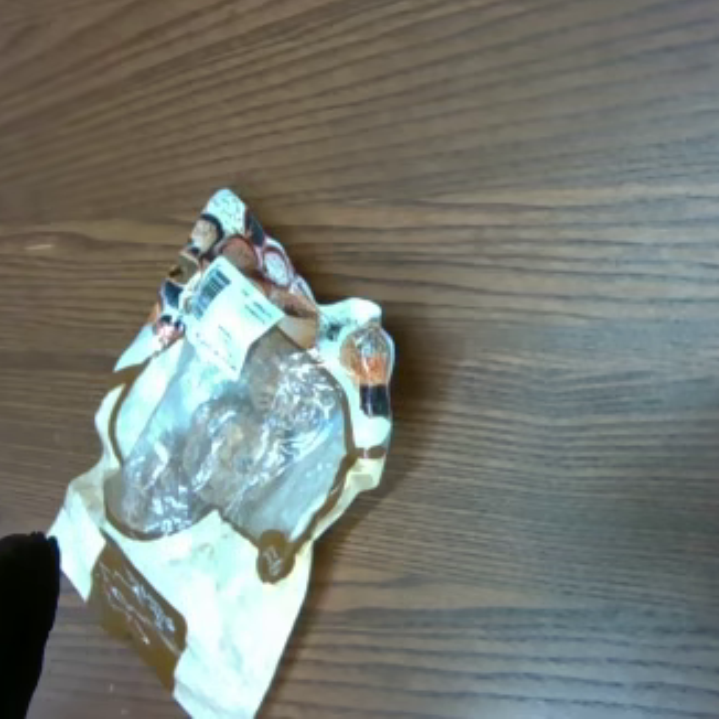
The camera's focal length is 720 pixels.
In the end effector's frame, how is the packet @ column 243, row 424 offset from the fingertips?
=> 2.7 inches to the left / 3.9 inches down / 7.5 inches forward
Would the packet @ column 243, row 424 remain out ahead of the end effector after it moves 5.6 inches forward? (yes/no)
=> Yes
